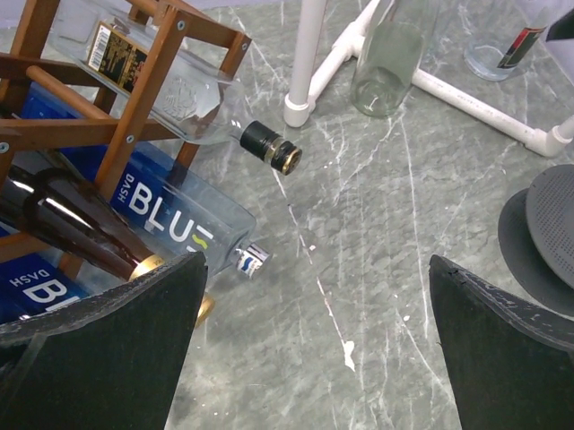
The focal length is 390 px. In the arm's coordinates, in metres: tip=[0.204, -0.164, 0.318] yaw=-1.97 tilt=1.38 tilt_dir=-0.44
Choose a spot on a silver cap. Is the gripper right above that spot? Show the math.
Silver cap: at (256, 255)
Where the gripper would land: (267, 365)
Offset right in the image: about -0.024 m
Offset up in the image: about 0.089 m
Image right, in the arm's axes = (cos(yaw), sin(yaw)) = (cos(-1.97), sin(-1.97)) = (-0.389, -0.921)
Image up, in the arm's axes = (-sin(yaw), cos(yaw)) = (0.921, -0.389)
Move = offset right * image right + offset up * image up = -0.024 * (-0.389, -0.921) + 0.089 * (0.921, -0.389) = (0.091, -0.013) m
Goal = tip + move = (0.204, -0.164) + (0.091, -0.013) = (0.295, -0.177) m
Distance to move = sqrt(0.091^2 + (-0.013)^2) = 0.092 m
Lined up (within 0.02 m)? 0.092 >= 0.02, so no
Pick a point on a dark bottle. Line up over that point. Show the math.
Dark bottle: at (52, 205)
Where the gripper would land: (267, 365)
Offset right in the image: about -0.179 m
Offset up in the image: about 0.087 m
Image right, in the arm's axes = (cos(yaw), sin(yaw)) = (cos(-1.97), sin(-1.97)) = (-0.389, -0.921)
Image up, in the arm's axes = (-sin(yaw), cos(yaw)) = (0.921, -0.389)
Move = offset right * image right + offset up * image up = -0.179 * (-0.389, -0.921) + 0.087 * (0.921, -0.389) = (0.150, 0.131) m
Goal = tip + move = (0.204, -0.164) + (0.150, 0.131) = (0.354, -0.033) m
Distance to move = sqrt(0.150^2 + 0.131^2) = 0.199 m
Lined up before moving (within 0.02 m)? 0.199 >= 0.02, so no
